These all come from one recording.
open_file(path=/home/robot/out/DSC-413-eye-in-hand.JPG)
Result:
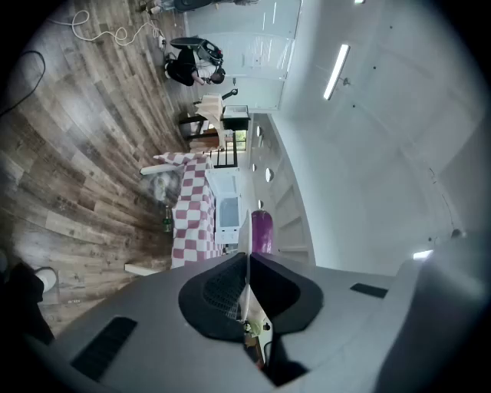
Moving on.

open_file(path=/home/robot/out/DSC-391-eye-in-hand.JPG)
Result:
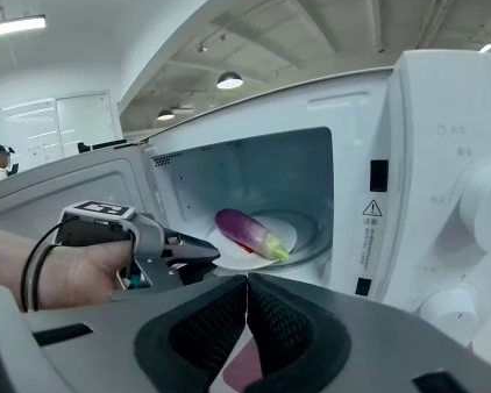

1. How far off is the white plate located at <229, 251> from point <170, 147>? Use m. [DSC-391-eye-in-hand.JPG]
0.18
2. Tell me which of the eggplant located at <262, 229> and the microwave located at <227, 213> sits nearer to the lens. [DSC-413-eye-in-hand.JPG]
eggplant
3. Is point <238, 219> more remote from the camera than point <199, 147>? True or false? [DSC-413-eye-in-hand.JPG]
false
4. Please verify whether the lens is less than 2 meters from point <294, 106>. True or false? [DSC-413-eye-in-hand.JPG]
false
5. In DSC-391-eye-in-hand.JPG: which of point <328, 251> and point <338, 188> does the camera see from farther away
point <328, 251>
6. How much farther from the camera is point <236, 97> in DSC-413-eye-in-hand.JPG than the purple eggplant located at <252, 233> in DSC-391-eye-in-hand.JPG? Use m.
2.50
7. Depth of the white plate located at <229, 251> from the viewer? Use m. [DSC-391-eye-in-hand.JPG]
0.27
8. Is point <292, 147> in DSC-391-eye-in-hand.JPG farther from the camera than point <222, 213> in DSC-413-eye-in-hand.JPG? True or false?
false
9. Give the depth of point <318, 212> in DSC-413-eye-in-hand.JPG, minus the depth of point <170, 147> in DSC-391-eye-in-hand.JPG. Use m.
1.71
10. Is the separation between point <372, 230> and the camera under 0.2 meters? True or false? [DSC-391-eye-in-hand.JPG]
true
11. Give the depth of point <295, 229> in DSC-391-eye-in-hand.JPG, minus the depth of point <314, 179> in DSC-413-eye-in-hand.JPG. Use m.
-1.96
